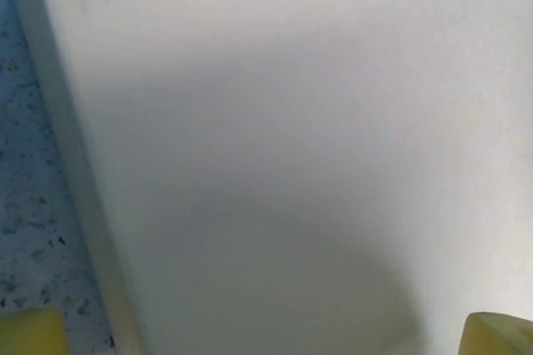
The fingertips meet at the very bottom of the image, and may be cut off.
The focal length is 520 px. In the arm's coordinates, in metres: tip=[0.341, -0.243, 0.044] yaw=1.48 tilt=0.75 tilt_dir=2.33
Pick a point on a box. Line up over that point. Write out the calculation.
Box: at (322, 161)
Spot straight below the gripper: (261, 338)
Gap right in the picture ≈ 0.005 m
Gap up in the picture ≈ 0.032 m
Picture right, in the arm's axes = (cos(yaw), sin(yaw)) = (cos(1.48), sin(1.48)) = (0.091, 0.996)
Picture up, in the arm's axes = (-sin(yaw), cos(yaw)) = (-0.996, 0.091)
Move = gap right · picture right + gap up · picture up = 0.005 · (0.091, 0.996) + 0.032 · (-0.996, 0.091) = (-0.031, 0.008) m
Target = tip + move = (0.341, -0.243) + (-0.031, 0.008) = (0.310, -0.235) m
Length of the move = √((-0.031)² + 0.008²) = 0.032 m
Already lined up (within 0.02 m)? 0.032 ≥ 0.02, so no
